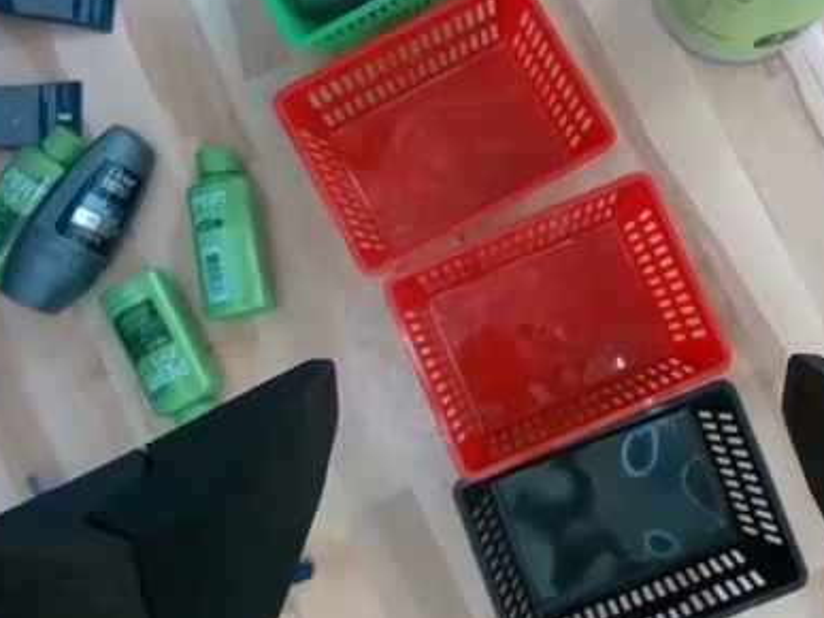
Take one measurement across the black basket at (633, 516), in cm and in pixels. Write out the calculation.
True span ~ 15.6 cm
Opposite edges: (488, 592), (769, 481)
Span in pixels = sqrt((769 - 488)**2 + (592 - 481)**2) = 302 px
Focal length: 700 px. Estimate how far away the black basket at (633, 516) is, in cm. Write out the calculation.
Depth = focal length * true span / span in pixels = 700 * 15.6 / 302 = 36.2 cm
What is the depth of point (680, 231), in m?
0.422
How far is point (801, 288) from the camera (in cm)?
42.0
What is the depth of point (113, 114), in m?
0.421
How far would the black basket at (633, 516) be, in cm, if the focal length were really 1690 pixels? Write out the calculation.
Depth = focal length * true span / span in pixels = 1690 * 15.6 / 302 = 87.3 cm
